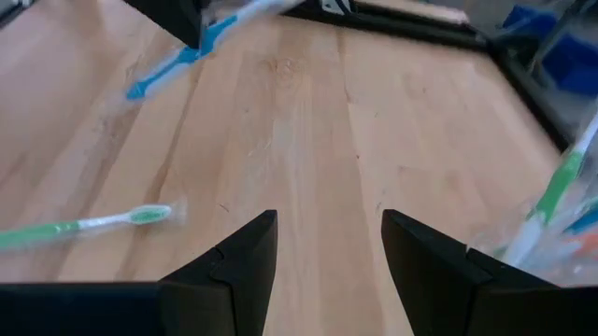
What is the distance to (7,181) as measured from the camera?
23.8cm

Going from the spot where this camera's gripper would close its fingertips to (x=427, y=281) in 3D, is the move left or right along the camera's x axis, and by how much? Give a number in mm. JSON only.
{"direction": "right", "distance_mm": 21}

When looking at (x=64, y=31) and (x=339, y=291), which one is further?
(x=64, y=31)

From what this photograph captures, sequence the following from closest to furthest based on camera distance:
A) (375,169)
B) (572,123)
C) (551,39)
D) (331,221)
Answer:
1. (331,221)
2. (375,169)
3. (572,123)
4. (551,39)

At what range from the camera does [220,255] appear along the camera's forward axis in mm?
69

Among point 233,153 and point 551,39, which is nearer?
point 233,153

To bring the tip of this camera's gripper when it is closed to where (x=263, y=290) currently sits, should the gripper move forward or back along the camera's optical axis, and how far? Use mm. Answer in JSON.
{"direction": "back", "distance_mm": 25}

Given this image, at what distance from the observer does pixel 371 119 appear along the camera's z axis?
0.38m

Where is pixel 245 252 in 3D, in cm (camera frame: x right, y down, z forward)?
(-1.3, 2.0, 7.1)

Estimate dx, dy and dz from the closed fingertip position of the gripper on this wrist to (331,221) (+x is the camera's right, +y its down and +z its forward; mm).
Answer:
(18, 29, 166)

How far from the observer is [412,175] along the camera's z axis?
33.1cm

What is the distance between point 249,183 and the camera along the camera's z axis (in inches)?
11.17

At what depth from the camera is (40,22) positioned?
369mm

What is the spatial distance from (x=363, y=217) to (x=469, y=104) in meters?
0.29

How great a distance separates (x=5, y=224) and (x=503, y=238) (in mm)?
429

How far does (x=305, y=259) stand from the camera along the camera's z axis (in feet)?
0.81

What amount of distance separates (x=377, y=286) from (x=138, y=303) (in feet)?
0.79

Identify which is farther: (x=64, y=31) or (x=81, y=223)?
(x=64, y=31)

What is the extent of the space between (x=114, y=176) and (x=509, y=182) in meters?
0.42

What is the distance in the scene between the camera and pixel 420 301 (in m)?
0.08

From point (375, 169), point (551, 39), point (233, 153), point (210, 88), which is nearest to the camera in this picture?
point (233, 153)

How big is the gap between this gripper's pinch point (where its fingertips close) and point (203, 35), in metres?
0.14

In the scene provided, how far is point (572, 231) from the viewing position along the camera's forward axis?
206 mm

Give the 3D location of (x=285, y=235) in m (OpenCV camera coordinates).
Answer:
(-0.013, 0.056, 0.257)

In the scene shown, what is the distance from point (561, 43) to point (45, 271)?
11.134 feet

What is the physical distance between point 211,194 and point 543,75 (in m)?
3.16

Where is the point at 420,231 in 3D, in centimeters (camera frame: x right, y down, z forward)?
(3.4, 1.7, 8.5)
